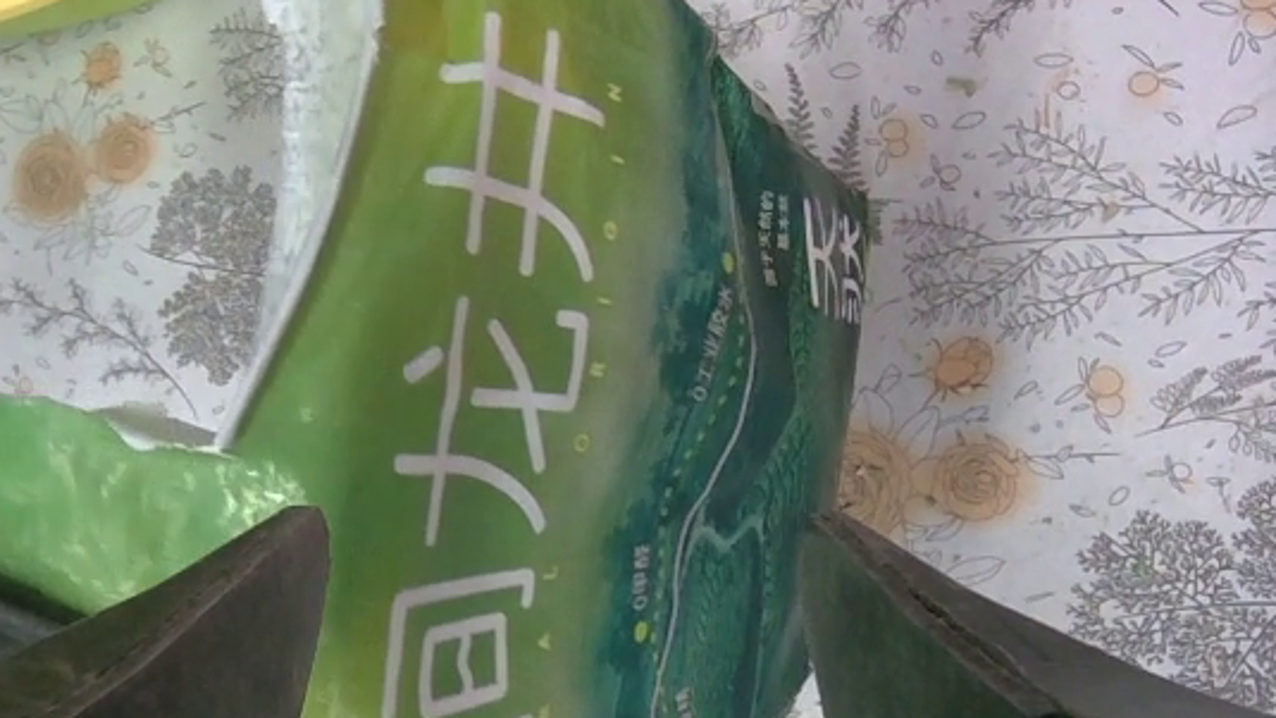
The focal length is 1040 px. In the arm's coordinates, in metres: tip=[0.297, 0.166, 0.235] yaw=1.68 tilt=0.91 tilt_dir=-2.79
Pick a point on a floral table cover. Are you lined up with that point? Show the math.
Floral table cover: pixel (1212, 430)
Spot straight below the gripper: (665, 486)
Gap right in the picture ≈ 0.146 m
Gap up in the picture ≈ 0.008 m
Picture right, in the arm's axes = (cos(yaw), sin(yaw)) = (cos(1.68), sin(1.68)) = (-0.109, 0.994)
Picture up, in the arm's axes = (-sin(yaw), cos(yaw)) = (-0.994, -0.109)
Move = gap right × picture right + gap up × picture up = 0.146 × (-0.109, 0.994) + 0.008 × (-0.994, -0.109) = (-0.024, 0.144) m
New position = tip + move = (0.297, 0.166) + (-0.024, 0.144) = (0.273, 0.310) m
Length of the move = √((-0.024)² + 0.144²) = 0.146 m
Lined up (within 0.02 m)? 0.146 ≥ 0.02, so no
